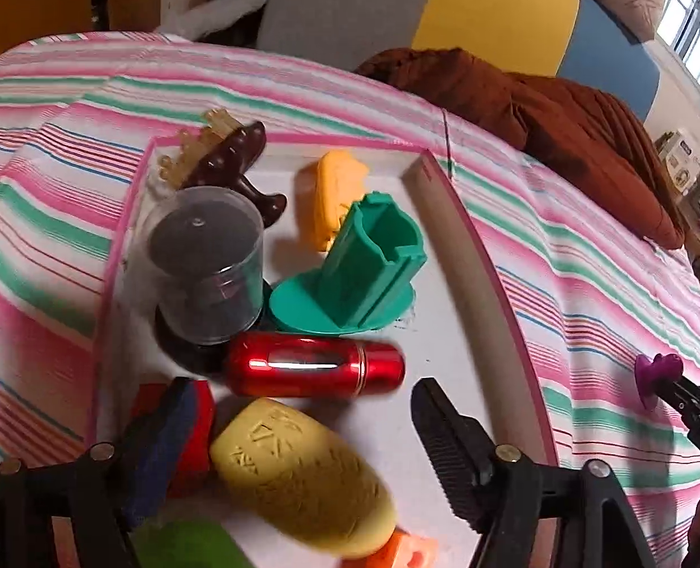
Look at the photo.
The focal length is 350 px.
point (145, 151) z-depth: 17 centimeters.
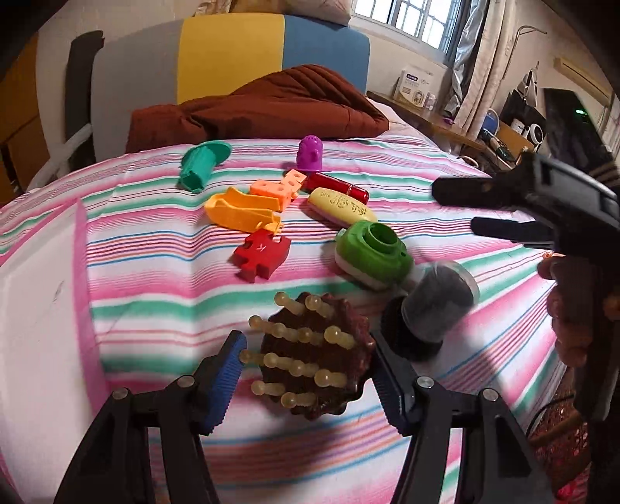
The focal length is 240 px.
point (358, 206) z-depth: 23 centimeters.
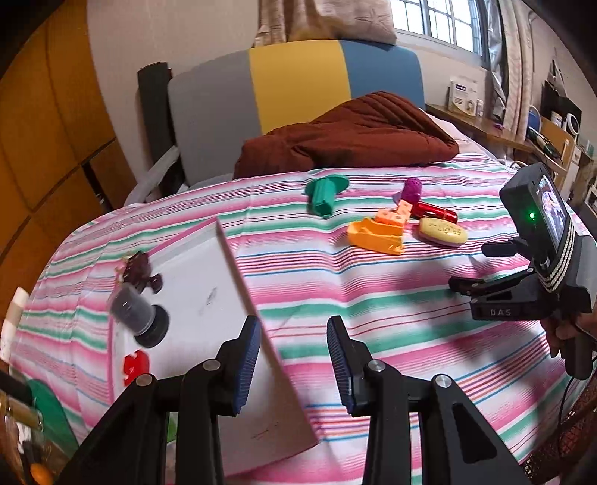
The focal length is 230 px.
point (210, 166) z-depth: 89 centimeters.
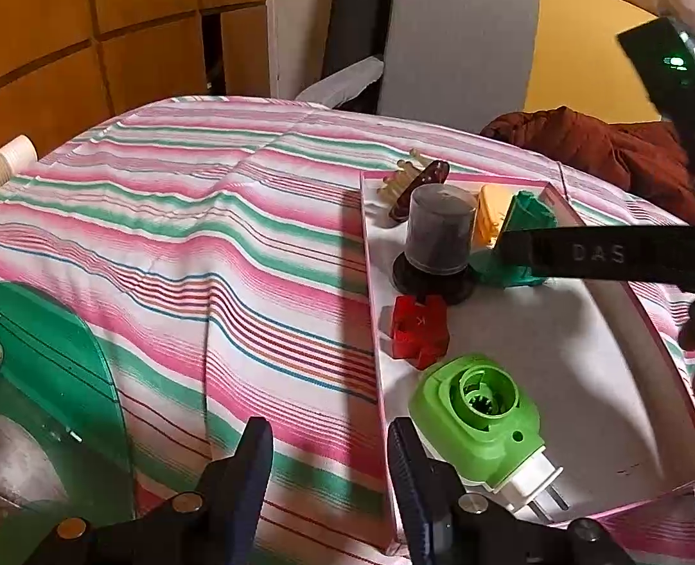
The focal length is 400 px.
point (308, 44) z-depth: 123 centimeters.
